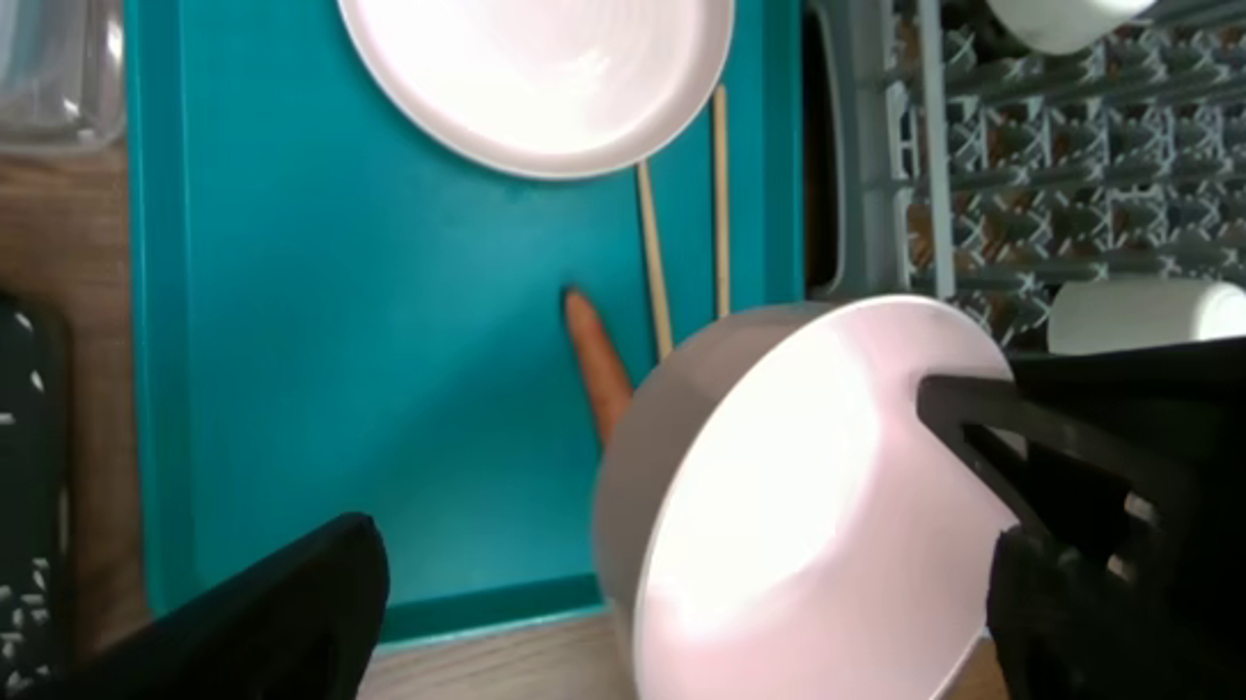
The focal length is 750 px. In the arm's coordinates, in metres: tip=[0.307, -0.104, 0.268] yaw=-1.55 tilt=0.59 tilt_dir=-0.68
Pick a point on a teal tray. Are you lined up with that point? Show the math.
Teal tray: pixel (354, 265)
Spot straight below the gripper: (457, 349)
Offset right in the picture ≈ -0.044 m
Offset up in the picture ≈ 0.039 m
Picture right, in the arm's axes = (cos(yaw), sin(yaw)) = (cos(-1.55), sin(-1.55)) = (0.021, -1.000)
Picture up, in the arm's axes = (-sin(yaw), cos(yaw)) = (1.000, 0.021)
Move = offset right × picture right + offset up × picture up = -0.044 × (0.021, -1.000) + 0.039 × (1.000, 0.021) = (0.038, 0.045) m
Target = tip + move = (0.307, -0.104) + (0.038, 0.045) = (0.345, -0.059) m
Distance to move = √(0.038² + 0.045²) = 0.059 m
Lined up (within 0.02 m)? 0.059 ≥ 0.02, so no
